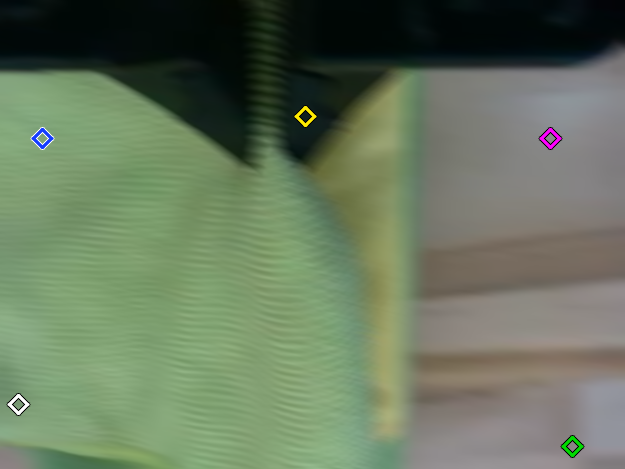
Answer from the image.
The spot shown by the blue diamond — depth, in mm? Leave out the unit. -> 172
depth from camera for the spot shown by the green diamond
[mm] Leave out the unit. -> 190
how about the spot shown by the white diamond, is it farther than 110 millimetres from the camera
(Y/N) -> Y
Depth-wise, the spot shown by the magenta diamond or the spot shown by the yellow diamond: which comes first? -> spot shown by the yellow diamond
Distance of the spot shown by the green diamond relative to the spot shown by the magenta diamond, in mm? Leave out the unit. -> 140
